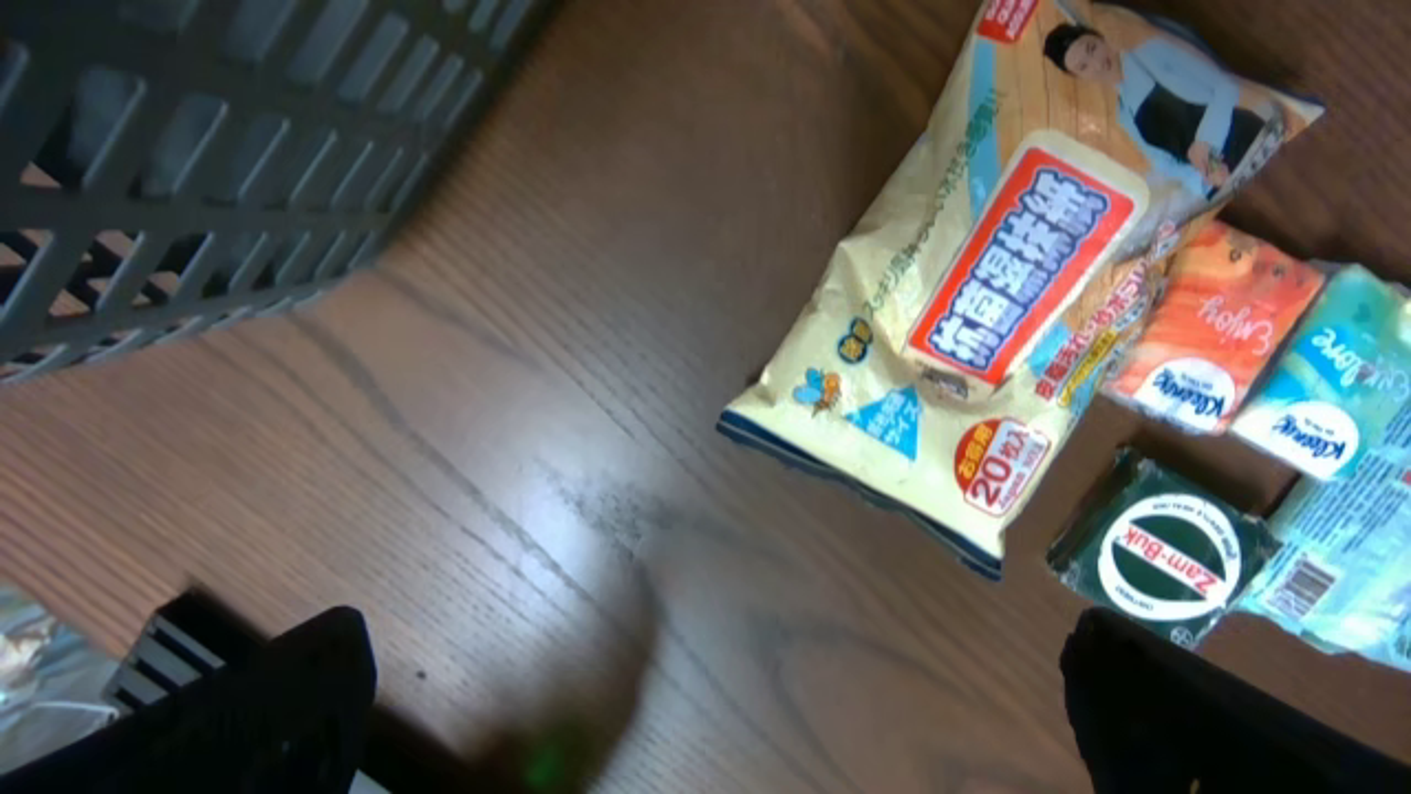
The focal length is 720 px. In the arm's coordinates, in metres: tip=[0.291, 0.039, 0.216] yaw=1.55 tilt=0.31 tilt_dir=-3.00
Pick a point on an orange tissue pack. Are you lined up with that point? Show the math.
Orange tissue pack: at (1202, 331)
Where the gripper would land: (734, 411)
Gap right in the picture ≈ 0.176 m
Gap up in the picture ≈ 0.035 m
Picture right, in the arm's axes = (cos(yaw), sin(yaw)) = (cos(1.55), sin(1.55)) = (0.021, 1.000)
Picture up, in the arm's axes = (-sin(yaw), cos(yaw)) = (-1.000, 0.021)
Move = gap right · picture right + gap up · picture up = 0.176 · (0.021, 1.000) + 0.035 · (-1.000, 0.021) = (-0.031, 0.177) m
Target = tip + move = (0.291, 0.039) + (-0.031, 0.177) = (0.260, 0.216) m
Distance to move = √((-0.031)² + 0.177²) = 0.180 m
Lined up (within 0.02 m)? 0.180 ≥ 0.02, so no
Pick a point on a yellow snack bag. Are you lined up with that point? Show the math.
Yellow snack bag: at (1004, 290)
Where the gripper would land: (734, 411)
Gap right in the picture ≈ 0.100 m
Gap up in the picture ≈ 0.050 m
Picture right, in the arm's axes = (cos(yaw), sin(yaw)) = (cos(1.55), sin(1.55)) = (0.021, 1.000)
Picture up, in the arm's axes = (-sin(yaw), cos(yaw)) = (-1.000, 0.021)
Move = gap right · picture right + gap up · picture up = 0.100 · (0.021, 1.000) + 0.050 · (-1.000, 0.021) = (-0.048, 0.101) m
Target = tip + move = (0.291, 0.039) + (-0.048, 0.101) = (0.243, 0.140) m
Distance to move = √((-0.048)² + 0.101²) = 0.112 m
Lined up (within 0.02 m)? 0.112 ≥ 0.02, so no
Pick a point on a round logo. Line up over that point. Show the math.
Round logo: at (1167, 554)
Where the gripper would land: (734, 411)
Gap right in the picture ≈ 0.177 m
Gap up in the picture ≈ -0.055 m
Picture right, in the arm's axes = (cos(yaw), sin(yaw)) = (cos(1.55), sin(1.55)) = (0.021, 1.000)
Picture up, in the arm's axes = (-sin(yaw), cos(yaw)) = (-1.000, 0.021)
Move = gap right · picture right + gap up · picture up = 0.177 · (0.021, 1.000) + (-0.055) · (-1.000, 0.021) = (0.059, 0.176) m
Target = tip + move = (0.291, 0.039) + (0.059, 0.176) = (0.350, 0.215) m
Distance to move = √(0.059² + 0.176²) = 0.186 m
Lined up before moving (within 0.02 m)? 0.186 ≥ 0.02, so no
